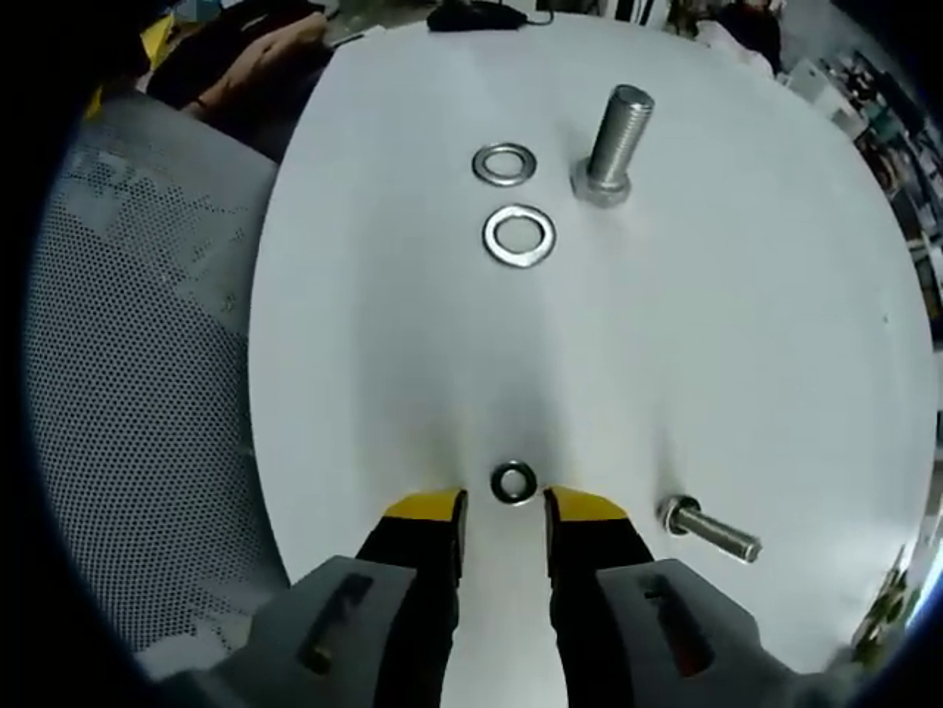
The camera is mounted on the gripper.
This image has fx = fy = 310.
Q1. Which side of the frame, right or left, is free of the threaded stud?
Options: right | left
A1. left

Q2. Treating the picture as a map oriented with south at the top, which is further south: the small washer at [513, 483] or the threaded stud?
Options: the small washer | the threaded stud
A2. the threaded stud

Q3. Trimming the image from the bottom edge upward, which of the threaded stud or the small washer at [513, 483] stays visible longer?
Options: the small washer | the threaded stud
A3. the threaded stud

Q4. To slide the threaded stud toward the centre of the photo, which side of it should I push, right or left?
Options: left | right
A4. right

